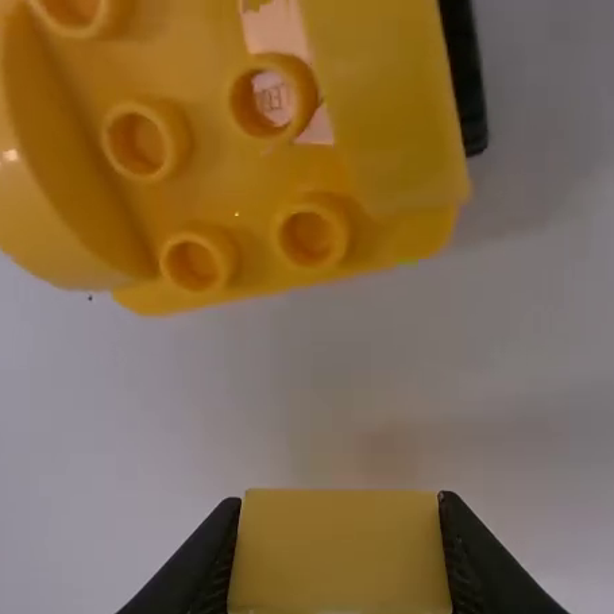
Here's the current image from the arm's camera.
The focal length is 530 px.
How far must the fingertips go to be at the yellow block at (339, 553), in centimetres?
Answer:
The fingertips are 1.7 cm from the yellow block at (339, 553).
